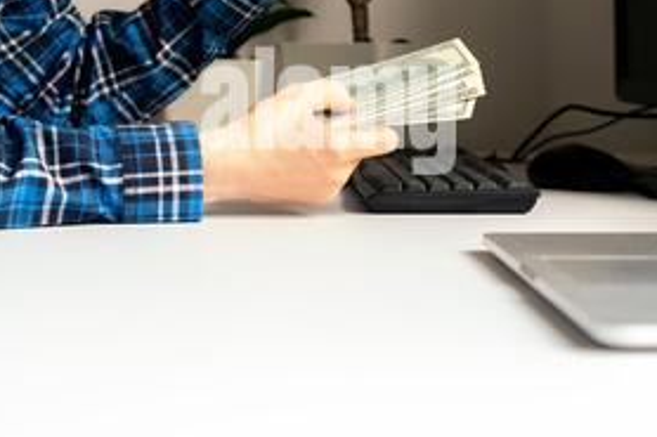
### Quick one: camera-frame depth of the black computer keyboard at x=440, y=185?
1.58m

